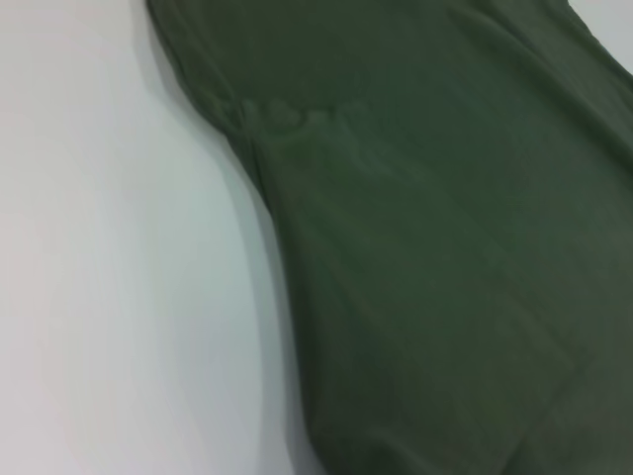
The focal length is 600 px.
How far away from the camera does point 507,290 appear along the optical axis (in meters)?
0.316

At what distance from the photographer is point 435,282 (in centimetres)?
29.2

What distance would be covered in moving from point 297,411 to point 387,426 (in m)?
0.036

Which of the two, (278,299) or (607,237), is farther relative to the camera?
(607,237)

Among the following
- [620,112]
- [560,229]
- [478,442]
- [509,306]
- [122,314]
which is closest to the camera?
[122,314]

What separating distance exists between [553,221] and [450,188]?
0.262 ft

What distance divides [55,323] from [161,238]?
5.4cm

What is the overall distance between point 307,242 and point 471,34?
31.2 cm

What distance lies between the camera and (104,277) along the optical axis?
218 mm

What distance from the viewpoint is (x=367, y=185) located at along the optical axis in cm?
31.1

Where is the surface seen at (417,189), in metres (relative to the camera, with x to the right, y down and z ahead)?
(0.059, -0.029, 0.331)

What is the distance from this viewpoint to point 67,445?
0.593ft

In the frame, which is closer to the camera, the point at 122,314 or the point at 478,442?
the point at 122,314

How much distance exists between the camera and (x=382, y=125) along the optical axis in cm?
35.3

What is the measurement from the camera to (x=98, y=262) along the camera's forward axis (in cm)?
22.0

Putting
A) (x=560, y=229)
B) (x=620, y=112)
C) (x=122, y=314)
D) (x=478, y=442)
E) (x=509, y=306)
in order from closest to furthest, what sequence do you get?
(x=122, y=314)
(x=478, y=442)
(x=509, y=306)
(x=560, y=229)
(x=620, y=112)

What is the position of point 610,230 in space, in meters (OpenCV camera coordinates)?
(0.200, -0.008, 0.406)

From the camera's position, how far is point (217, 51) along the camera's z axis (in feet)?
1.049

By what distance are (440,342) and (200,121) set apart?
0.153 m

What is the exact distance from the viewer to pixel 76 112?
25.8cm

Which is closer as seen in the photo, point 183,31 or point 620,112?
point 183,31

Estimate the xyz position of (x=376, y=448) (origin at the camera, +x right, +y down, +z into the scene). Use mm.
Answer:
(24, 76, 223)

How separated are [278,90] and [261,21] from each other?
66 mm
